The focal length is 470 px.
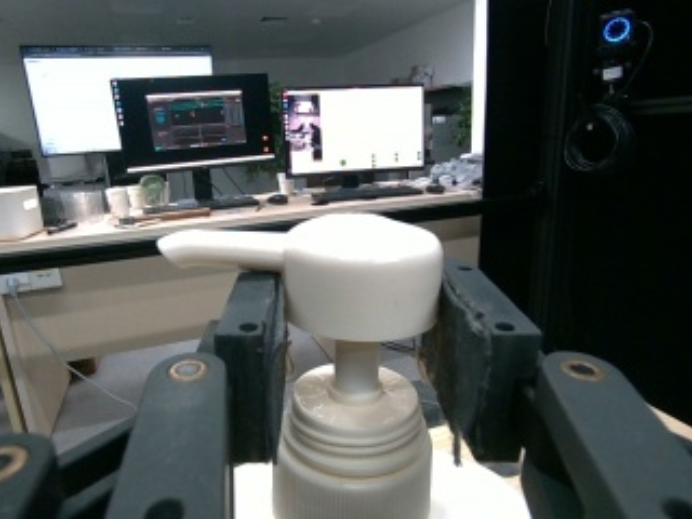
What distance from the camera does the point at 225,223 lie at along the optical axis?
1427 mm

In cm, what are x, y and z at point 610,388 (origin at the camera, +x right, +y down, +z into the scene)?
(3.7, 1.8, 6.8)

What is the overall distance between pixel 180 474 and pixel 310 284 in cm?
4.4

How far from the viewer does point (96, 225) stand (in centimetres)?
150.3

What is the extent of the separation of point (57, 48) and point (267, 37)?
262.8 centimetres

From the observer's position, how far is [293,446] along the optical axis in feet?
0.295

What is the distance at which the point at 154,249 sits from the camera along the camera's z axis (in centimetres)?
101.9

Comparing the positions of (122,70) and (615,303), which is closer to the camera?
(615,303)

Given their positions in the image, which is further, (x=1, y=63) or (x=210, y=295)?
(x=1, y=63)

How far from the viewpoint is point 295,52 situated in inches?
230.90

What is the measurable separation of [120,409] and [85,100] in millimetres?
2689

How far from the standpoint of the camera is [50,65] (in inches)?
130.34

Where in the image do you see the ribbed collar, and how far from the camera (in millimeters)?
[351,431], 86 millimeters

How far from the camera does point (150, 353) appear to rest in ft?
7.340

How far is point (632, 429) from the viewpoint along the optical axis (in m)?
0.060

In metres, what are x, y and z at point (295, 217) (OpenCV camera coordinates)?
(-0.165, -0.135, 1.503)

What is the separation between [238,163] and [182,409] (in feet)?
6.202

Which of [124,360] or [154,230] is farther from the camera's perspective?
[124,360]
